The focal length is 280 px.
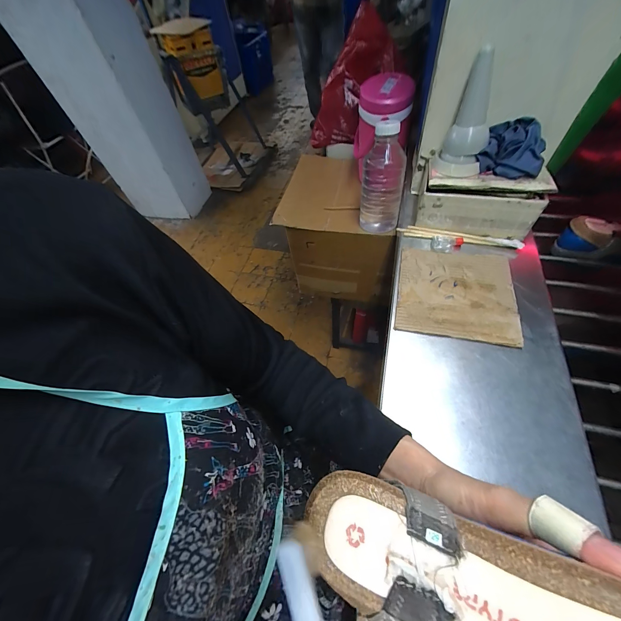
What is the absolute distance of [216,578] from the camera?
0.15 metres

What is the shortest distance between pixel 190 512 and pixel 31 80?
2.30m

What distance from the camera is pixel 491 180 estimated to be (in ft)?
1.55

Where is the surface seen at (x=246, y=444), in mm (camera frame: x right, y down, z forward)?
(-46, 97, 202)

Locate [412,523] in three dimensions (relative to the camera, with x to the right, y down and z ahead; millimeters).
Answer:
(55, 115, 150)

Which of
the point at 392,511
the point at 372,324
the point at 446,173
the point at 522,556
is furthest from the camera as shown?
the point at 372,324

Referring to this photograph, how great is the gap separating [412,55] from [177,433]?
1159 millimetres

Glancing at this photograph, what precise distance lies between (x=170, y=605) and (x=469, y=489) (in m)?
0.18

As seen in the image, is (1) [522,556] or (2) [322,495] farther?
(2) [322,495]

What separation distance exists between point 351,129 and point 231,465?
968 mm

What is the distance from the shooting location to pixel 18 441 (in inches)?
4.18

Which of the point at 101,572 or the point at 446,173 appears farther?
the point at 446,173

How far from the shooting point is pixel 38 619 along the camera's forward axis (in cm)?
9.9

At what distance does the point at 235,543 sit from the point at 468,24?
0.68 m

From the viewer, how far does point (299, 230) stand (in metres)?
0.73

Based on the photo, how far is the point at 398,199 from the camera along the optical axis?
642 millimetres

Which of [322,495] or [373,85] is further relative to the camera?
[373,85]

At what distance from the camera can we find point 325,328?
1.44 m

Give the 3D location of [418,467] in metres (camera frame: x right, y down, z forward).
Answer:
(0.080, 0.116, 0.207)

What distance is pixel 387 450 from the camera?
0.22m

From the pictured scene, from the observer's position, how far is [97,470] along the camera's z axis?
4.81 inches

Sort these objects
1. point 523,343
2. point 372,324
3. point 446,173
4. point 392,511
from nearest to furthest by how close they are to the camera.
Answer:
point 392,511, point 523,343, point 446,173, point 372,324

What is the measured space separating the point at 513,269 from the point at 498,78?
301mm
